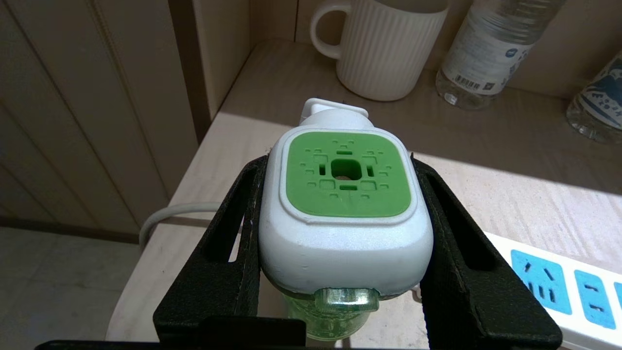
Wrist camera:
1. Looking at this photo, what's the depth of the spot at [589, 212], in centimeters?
Maybe 27.5 centimeters.
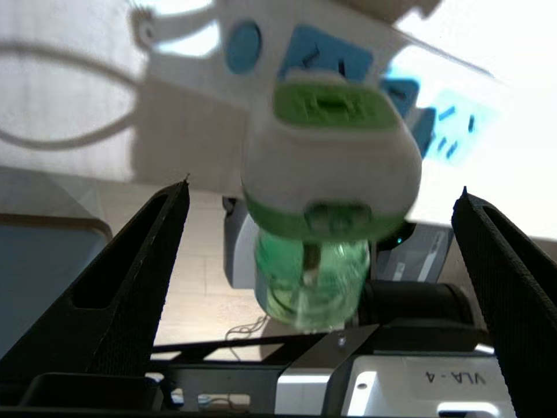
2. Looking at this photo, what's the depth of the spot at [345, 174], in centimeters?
Maybe 10.6 centimeters.
